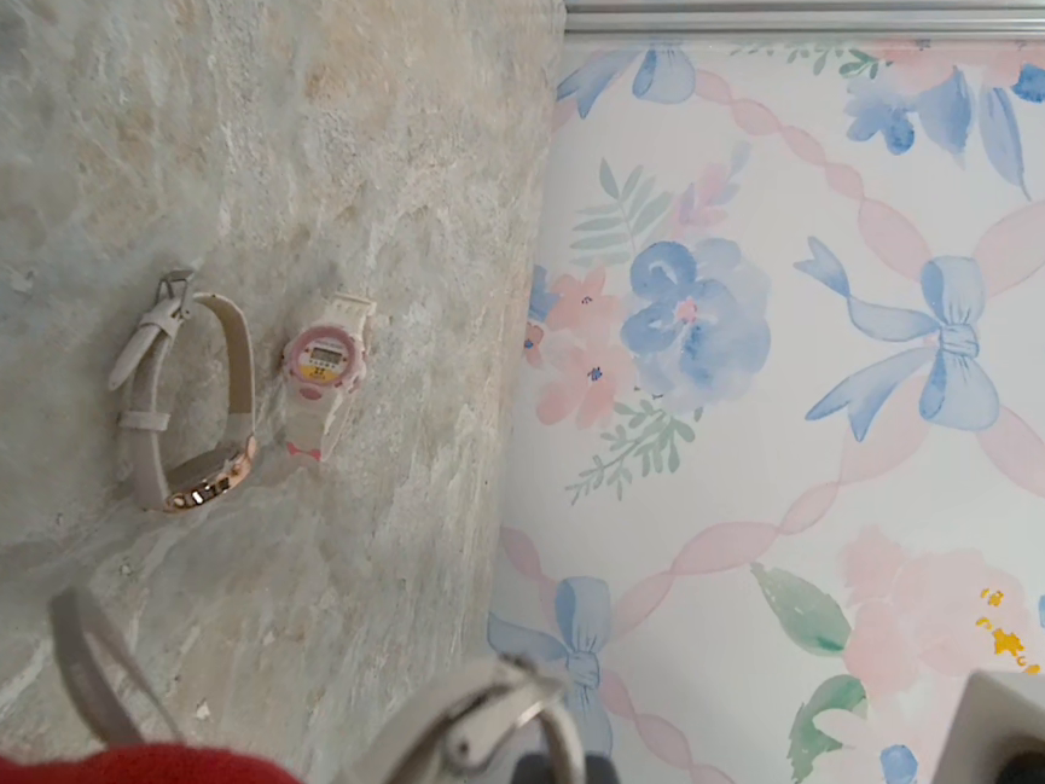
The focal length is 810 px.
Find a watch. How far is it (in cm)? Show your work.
Position in the image: (330, 348)
Opposite edges: (306, 456), (339, 293)
Size in pixels = √((339 − 306)² + (456 − 293)²) = 166 px
Real size ≈ 6.8 cm
Distance from the camera = focal length × real size ÷ size in pixels = 810 × 6.8 ÷ 166 = 33.2 cm
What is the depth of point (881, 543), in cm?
65.5
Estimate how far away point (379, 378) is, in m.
0.422
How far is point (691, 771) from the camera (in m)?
0.654
